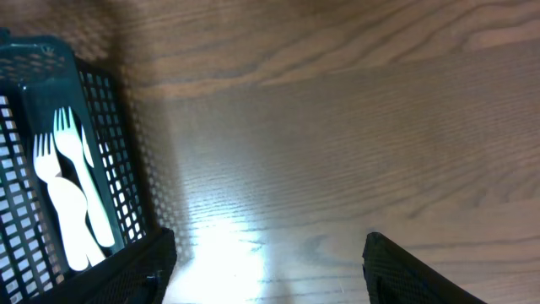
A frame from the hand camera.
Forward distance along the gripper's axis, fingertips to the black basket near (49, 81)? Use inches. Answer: Approx. 8.4 inches.
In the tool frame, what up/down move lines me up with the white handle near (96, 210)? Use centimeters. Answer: The gripper's vertical error to the white handle near (96, 210), expressed in its own frame, is 11.3 centimeters down.
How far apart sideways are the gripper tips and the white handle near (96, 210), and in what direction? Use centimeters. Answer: 18.9 centimeters to the left to line up with the white handle near (96, 210).
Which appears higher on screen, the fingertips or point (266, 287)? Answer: The fingertips are higher in the 2D image.
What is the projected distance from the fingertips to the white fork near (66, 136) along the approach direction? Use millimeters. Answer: 191 millimeters more.
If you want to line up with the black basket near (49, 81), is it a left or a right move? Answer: The black basket near (49, 81)? left.
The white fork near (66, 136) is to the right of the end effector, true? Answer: No
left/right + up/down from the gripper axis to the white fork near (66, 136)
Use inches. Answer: The in-plane displacement from the gripper axis to the white fork near (66, 136) amounts to 8.4 inches to the left and 1.3 inches down.
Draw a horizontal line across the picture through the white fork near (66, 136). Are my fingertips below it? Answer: Yes.
